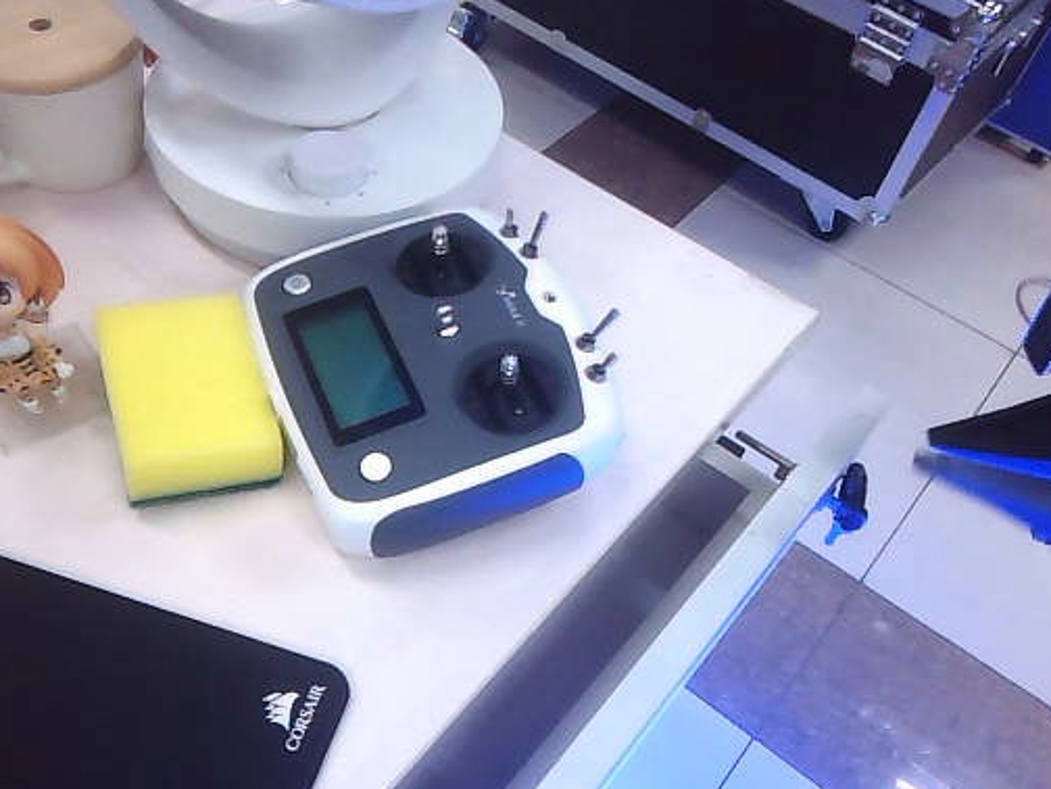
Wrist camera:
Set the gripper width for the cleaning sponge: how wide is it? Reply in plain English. To grasp the cleaning sponge, the gripper must open about 6.8 centimetres.
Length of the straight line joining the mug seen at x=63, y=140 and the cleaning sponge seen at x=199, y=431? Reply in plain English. Going straight from the mug seen at x=63, y=140 to the cleaning sponge seen at x=199, y=431 covers 21.7 centimetres.
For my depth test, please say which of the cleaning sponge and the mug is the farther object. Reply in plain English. Of the cleaning sponge and the mug, the one sitting further away is the mug.
